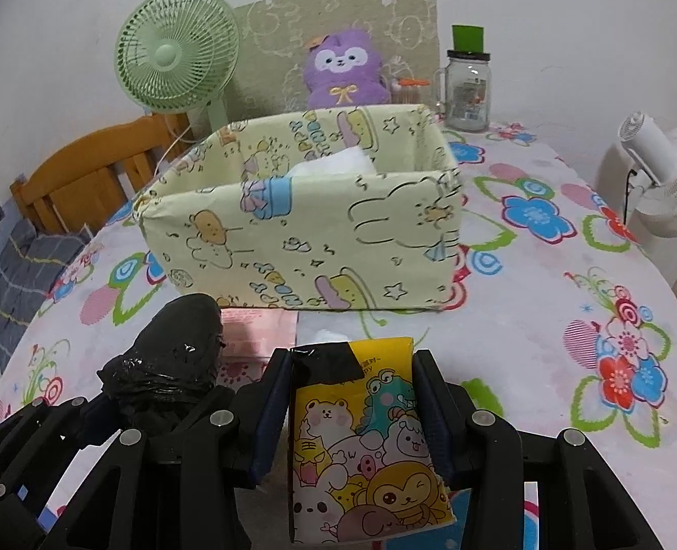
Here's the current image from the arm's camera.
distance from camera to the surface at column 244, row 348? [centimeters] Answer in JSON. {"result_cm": 19.1}
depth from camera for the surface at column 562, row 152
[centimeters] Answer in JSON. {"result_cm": 55.9}
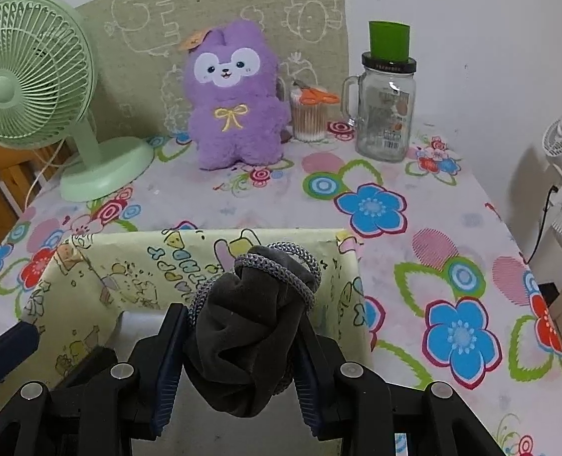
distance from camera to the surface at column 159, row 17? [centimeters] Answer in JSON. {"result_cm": 37.2}
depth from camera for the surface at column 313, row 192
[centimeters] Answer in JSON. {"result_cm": 36.0}
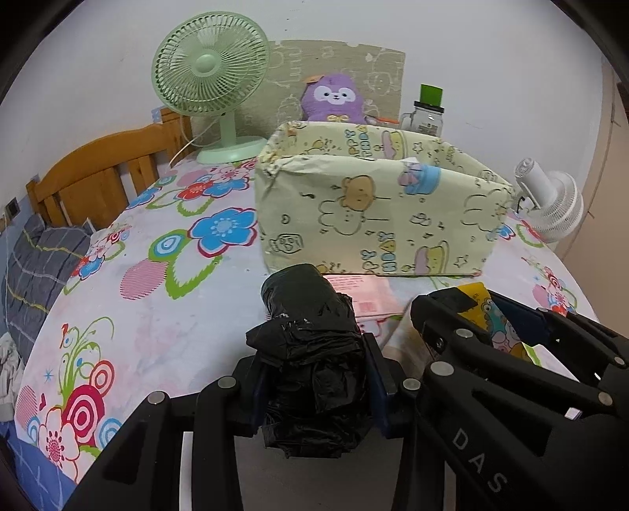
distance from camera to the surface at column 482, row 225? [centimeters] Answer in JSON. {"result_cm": 15.5}
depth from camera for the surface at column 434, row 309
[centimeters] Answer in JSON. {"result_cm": 10.6}
